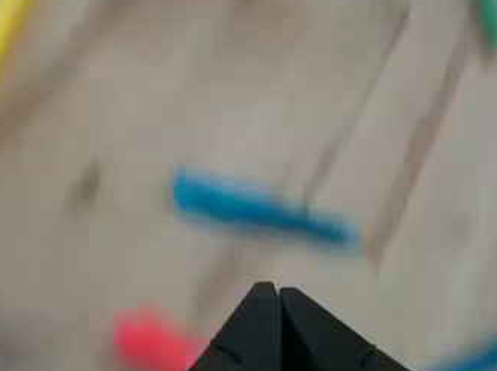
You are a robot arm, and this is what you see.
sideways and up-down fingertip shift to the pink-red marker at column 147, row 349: left: 0.042 metres and down: 0.046 metres
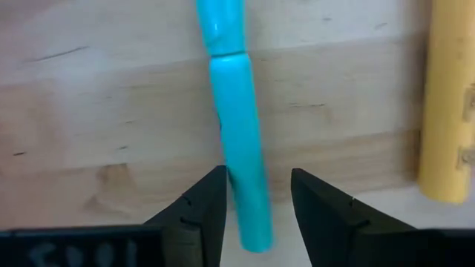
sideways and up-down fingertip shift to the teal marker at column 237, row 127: left: 0.011 metres and up: 0.027 metres
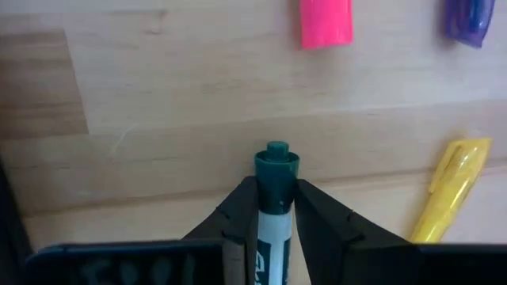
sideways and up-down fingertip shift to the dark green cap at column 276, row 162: left: 0.003 metres and up: 0.018 metres
